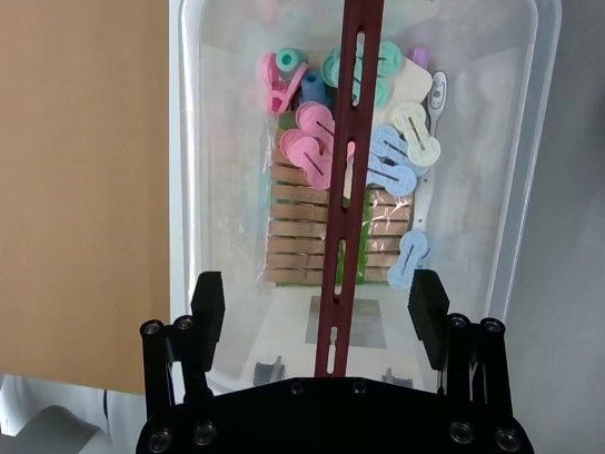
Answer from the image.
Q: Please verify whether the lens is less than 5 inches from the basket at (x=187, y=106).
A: no
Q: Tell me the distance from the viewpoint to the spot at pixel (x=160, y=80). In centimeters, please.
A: 42.9 centimeters
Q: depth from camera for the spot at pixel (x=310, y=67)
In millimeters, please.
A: 368 millimeters
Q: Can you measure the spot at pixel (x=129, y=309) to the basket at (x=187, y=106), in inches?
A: 12.7 inches
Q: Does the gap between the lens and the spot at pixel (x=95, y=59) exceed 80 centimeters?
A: no
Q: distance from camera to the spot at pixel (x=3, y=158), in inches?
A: 18.4 inches
